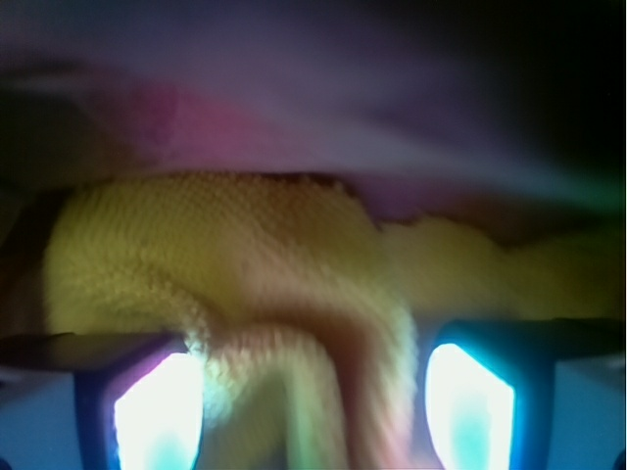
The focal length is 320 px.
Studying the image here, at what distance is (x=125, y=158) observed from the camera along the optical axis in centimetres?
7.9

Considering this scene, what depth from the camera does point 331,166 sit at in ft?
0.271

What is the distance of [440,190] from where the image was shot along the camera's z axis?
0.270 ft

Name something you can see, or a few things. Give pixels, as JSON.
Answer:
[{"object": "yellow cloth", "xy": [246, 274]}]
